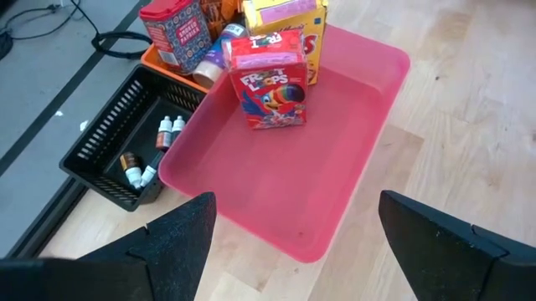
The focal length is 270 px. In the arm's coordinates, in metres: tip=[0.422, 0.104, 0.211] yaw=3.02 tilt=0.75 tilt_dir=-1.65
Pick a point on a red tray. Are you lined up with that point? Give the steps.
Red tray: at (336, 150)
Where the gripper would land if it went straight down: (288, 242)
Gap right in the picture ≈ 0.062 m
Gap up in the picture ≈ 0.108 m
Picture right, in the arm's axes = (cos(yaw), sin(yaw)) = (cos(3.02), sin(3.02)) = (-0.993, 0.121)
Picture up, in the arm's axes = (-sin(yaw), cos(yaw)) = (-0.121, -0.993)
Move = gap right · picture right + gap up · picture up = 0.062 · (-0.993, 0.121) + 0.108 · (-0.121, -0.993) = (-0.075, -0.100) m
New position = tip + move = (0.422, 0.104) + (-0.075, -0.100) = (0.347, 0.004) m
Distance to move = √((-0.075)² + (-0.100)²) = 0.125 m
Lined up (within 0.02 m)? 0.125 ≥ 0.02, so no
